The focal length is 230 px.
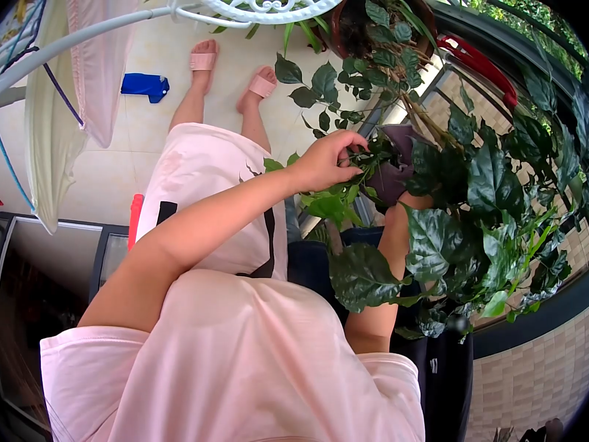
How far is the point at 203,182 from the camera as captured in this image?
0.461 m

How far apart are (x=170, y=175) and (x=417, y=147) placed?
1.464 feet

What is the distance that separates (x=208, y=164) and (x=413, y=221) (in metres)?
0.449

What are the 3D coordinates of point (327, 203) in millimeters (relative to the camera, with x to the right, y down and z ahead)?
(37, -19, 250)

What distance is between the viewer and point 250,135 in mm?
680

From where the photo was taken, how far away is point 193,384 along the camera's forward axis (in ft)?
0.375

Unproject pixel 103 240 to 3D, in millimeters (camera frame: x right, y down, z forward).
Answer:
(-1415, 144, 1226)

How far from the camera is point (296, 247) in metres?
0.536

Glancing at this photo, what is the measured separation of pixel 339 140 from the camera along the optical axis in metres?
0.301

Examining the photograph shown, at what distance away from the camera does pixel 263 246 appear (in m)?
0.417

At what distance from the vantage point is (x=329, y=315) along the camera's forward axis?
0.734 feet

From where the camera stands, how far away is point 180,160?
43.1cm

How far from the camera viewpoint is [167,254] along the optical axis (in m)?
0.201

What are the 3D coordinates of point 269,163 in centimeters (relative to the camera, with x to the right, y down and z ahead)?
(-3.9, -9.2, 35.2)
